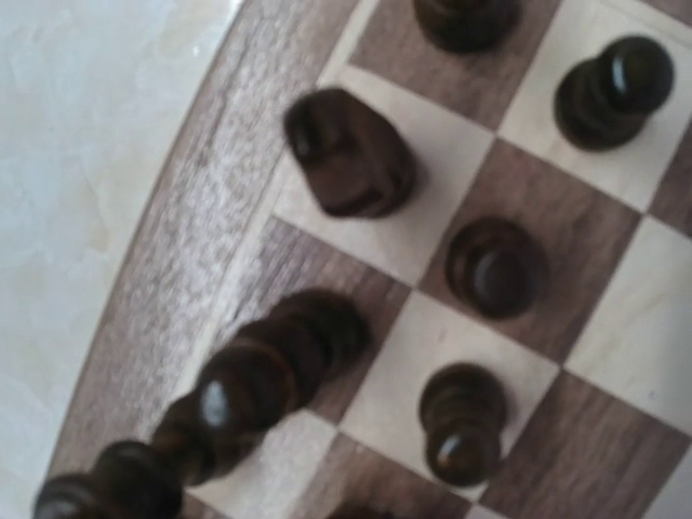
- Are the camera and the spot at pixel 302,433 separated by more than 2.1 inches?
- yes
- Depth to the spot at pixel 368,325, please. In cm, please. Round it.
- Looks like 10 centimetres.
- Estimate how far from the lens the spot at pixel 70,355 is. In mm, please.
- About 142 millimetres from the camera.
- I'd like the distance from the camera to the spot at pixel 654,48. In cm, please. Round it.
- Depth: 6 centimetres.
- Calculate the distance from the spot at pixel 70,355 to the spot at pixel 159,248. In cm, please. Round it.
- About 6 centimetres apart.
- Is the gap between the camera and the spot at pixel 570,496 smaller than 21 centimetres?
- yes
